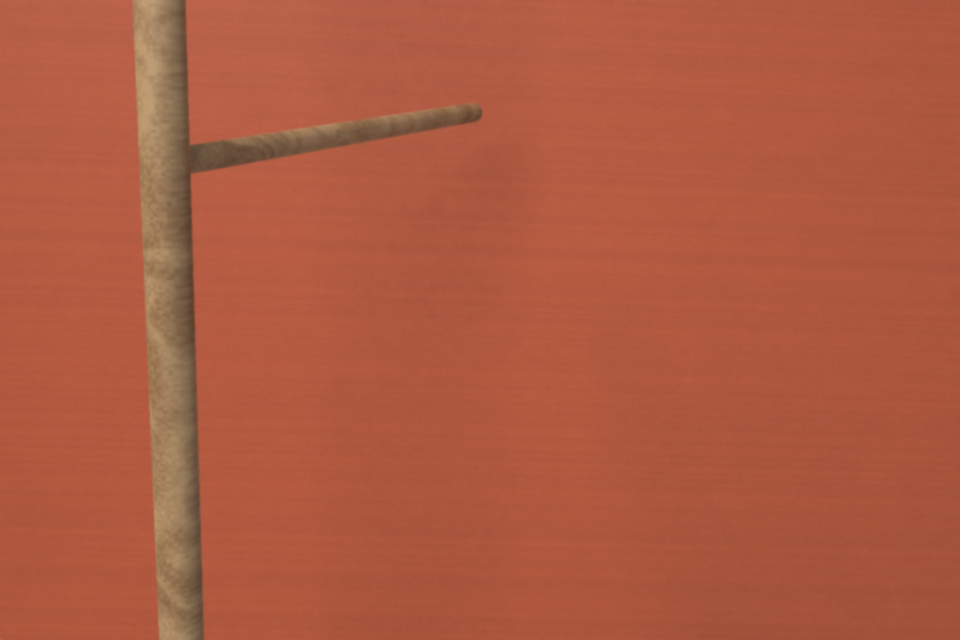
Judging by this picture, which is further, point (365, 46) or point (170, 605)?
point (365, 46)

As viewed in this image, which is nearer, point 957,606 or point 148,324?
point 148,324

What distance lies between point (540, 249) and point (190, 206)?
0.786ft

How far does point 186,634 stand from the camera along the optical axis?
28.5cm

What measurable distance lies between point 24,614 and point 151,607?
60 millimetres

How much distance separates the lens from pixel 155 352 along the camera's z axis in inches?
10.40

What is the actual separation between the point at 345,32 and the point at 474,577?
0.257m

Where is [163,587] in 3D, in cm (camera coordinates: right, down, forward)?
(-8.1, 6.9, 28.2)

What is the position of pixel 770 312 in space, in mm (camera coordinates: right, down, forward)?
(130, -3, 490)

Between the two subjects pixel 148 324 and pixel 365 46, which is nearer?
pixel 148 324

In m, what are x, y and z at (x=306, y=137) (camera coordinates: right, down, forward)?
(-0.048, -0.050, 0.300)

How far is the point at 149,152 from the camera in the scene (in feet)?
0.823

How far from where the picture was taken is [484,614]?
52.8 centimetres

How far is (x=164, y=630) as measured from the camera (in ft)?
0.935

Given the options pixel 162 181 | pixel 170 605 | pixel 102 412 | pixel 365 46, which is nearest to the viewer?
pixel 162 181

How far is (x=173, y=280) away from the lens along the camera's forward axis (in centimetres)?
25.9

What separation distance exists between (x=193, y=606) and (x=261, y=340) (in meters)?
0.214

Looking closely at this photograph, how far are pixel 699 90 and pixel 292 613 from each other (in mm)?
306

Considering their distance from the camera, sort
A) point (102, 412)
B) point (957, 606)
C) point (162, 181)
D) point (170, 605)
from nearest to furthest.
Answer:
point (162, 181), point (170, 605), point (102, 412), point (957, 606)

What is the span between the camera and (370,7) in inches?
17.71

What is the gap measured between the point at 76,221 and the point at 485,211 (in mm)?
176

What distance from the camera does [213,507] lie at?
0.509m

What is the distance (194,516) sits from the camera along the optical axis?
0.279m
